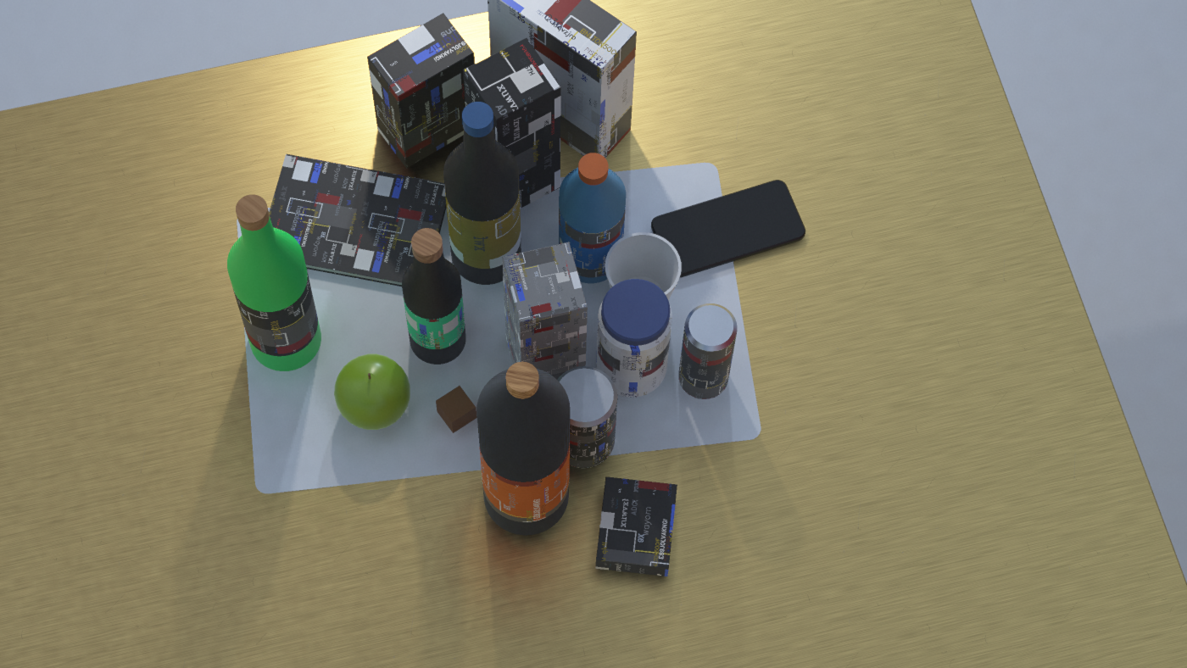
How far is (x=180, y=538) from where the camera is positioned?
2343mm

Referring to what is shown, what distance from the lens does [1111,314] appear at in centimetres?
322.4

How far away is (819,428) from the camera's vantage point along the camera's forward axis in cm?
240.3

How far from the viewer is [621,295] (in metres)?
2.301

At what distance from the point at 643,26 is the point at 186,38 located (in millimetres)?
1028

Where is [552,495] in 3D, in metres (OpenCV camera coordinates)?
(-0.041, 0.160, 2.268)

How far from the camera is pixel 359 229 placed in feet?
8.128

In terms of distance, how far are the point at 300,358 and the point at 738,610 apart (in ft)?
1.727

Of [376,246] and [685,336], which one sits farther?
[376,246]

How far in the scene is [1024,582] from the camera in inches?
92.02

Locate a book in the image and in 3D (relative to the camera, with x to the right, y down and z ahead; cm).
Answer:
(354, 216), at (-25.9, -12.7, 248.3)

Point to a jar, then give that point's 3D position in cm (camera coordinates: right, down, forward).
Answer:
(634, 336), at (4.1, 0.3, 228.2)

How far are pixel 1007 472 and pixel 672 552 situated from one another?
0.361m

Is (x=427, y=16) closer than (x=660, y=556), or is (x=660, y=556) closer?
(x=660, y=556)

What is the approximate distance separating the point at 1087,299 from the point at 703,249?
3.128ft

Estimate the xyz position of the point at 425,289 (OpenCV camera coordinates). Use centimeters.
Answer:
(-16.7, -4.4, 227.9)

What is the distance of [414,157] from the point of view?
2.511 m

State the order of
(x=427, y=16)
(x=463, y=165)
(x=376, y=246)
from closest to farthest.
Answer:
(x=463, y=165) < (x=376, y=246) < (x=427, y=16)

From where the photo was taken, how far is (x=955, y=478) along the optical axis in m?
2.383
